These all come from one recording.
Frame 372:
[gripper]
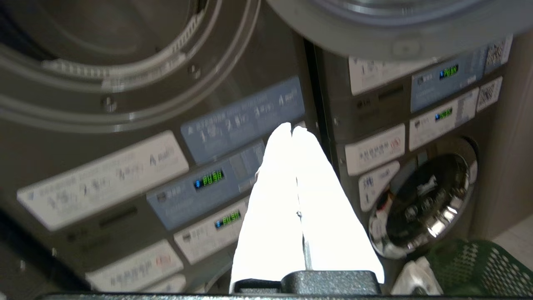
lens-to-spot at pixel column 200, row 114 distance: 54.4 cm
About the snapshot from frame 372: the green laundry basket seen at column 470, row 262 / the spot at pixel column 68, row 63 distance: 158.2 cm
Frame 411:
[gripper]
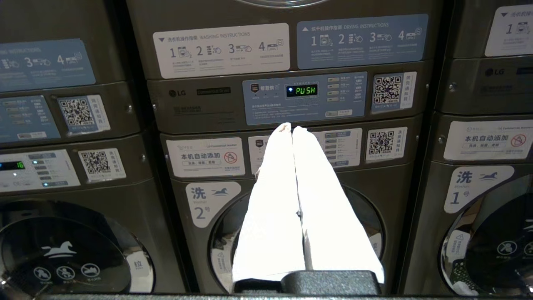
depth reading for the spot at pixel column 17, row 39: 56.0 cm
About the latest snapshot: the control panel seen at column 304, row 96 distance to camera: 62.3 cm
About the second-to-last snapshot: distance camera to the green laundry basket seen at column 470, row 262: 120.9 cm
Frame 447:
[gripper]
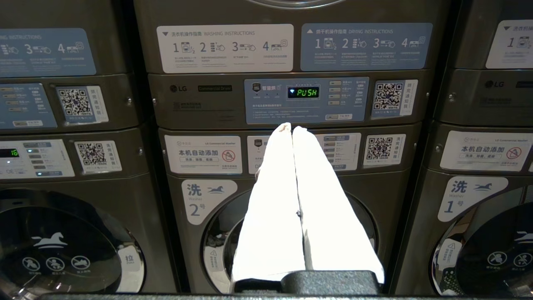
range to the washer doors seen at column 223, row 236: 80.7 cm
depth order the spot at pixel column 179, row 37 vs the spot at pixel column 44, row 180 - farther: the spot at pixel column 44, row 180
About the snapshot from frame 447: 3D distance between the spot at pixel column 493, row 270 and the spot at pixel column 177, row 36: 112.6 cm
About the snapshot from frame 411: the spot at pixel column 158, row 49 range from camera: 57.7 cm
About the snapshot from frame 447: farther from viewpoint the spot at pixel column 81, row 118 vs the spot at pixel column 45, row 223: the spot at pixel column 45, row 223
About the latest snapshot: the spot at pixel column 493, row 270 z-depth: 85.8 cm
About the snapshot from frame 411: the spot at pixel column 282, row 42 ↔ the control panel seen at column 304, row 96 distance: 12.5 cm
